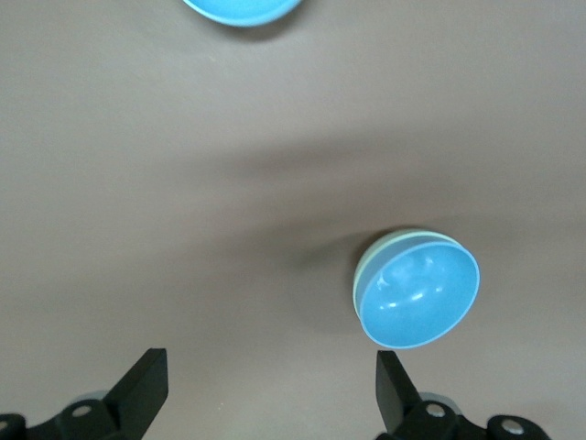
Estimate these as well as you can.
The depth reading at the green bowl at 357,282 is 15.1 inches.
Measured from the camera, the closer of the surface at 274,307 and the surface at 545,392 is the surface at 274,307.
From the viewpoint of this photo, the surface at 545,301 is 18.2 inches away.
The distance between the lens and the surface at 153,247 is 15.7 inches.
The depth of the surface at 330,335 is 18.0 inches.
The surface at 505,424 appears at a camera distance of 3.8 inches.
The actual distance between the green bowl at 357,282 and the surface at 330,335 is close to 4.3 inches.
